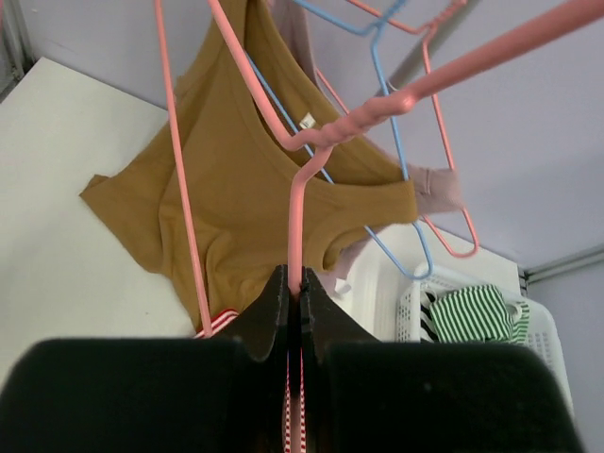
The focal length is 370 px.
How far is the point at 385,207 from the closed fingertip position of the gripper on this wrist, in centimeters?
21.0

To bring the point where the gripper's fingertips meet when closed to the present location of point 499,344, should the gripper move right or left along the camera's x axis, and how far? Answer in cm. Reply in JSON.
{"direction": "right", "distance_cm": 2.1}

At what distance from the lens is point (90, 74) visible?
2.136ft

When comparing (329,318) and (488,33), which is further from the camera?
(488,33)

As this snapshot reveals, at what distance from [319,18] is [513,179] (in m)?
0.47

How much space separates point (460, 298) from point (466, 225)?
0.24 meters

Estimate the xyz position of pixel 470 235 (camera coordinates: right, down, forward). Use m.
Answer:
(0.402, 0.013, 0.883)

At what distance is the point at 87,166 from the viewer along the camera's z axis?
58.2 centimetres

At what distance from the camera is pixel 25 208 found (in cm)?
52.1

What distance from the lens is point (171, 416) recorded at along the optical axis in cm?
3.6

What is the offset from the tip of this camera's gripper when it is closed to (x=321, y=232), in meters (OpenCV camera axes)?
(0.022, -0.016, 0.266)

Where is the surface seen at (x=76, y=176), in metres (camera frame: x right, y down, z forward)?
(-0.354, -0.084, 0.570)

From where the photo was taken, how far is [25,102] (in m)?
0.58

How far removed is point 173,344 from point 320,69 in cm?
57.4

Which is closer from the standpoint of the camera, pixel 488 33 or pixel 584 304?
pixel 488 33

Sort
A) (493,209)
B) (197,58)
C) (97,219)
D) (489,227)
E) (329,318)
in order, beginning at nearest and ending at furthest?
(329,318), (197,58), (97,219), (493,209), (489,227)

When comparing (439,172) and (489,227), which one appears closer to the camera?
(439,172)

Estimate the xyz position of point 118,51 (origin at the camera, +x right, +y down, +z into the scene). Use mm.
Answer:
(-305, -294, 600)

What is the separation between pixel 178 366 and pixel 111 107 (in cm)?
72.7

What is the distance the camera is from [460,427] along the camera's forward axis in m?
0.03

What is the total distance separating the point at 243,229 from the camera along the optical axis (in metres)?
0.53

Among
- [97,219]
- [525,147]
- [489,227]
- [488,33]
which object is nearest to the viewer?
[488,33]

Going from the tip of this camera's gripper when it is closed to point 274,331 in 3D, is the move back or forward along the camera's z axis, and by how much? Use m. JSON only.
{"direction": "back", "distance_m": 0.070}

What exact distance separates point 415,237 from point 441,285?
16.3cm

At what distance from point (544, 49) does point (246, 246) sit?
18.86 inches

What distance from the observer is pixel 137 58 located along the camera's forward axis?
60.6 centimetres

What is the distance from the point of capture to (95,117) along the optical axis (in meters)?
0.62
